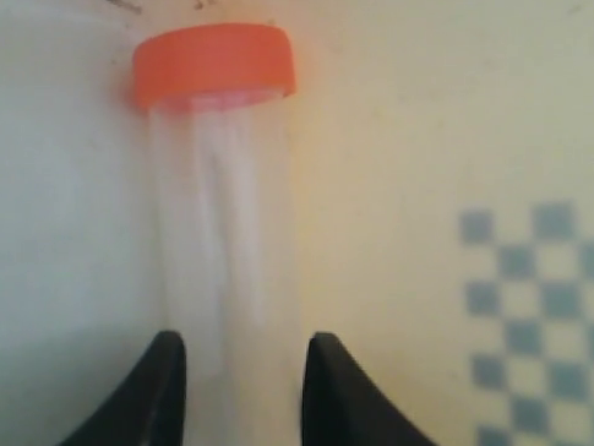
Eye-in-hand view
State the lateral offset of the orange cap with respect to the gripper tips.
Answer: 0.007 m to the left
Measure the sideways offset of the orange-capped tube seen at (213, 83) from the jaws.
Answer: 0.008 m to the left
Determine, in the wrist camera frame, whether the TCP must shift up or down to point straight at the orange-capped tube seen at (213, 83).
Answer: Up
Give the along-axis distance from the fingertip plane to the orange cap.
Answer: Around 0.015 m
